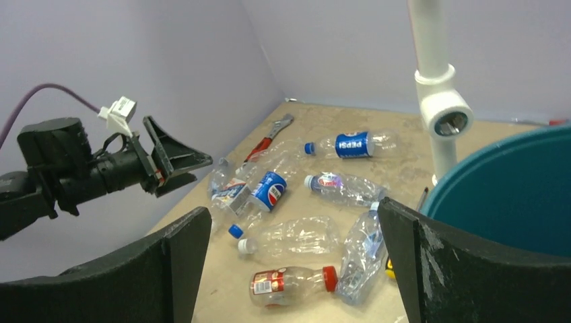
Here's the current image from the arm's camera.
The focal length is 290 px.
30 centimeters — is the spot at (118, 45) closer than that to the camera? Return a boolean.
Answer:
False
Report the depth value at the spot at (446, 75). Round it.
Answer:
Approx. 27 centimeters.
What is the distance between the camera and the spot at (297, 110)? Round it.
Answer:
Approx. 94 centimeters.
I want the depth gap: how far behind the spot at (23, 186) is the spot at (283, 100)? Round it.
Answer:
Approx. 66 centimeters.
What is the distance between the spot at (23, 186) and the spot at (297, 110), measured point to point? Round it.
Answer:
Approx. 71 centimeters.
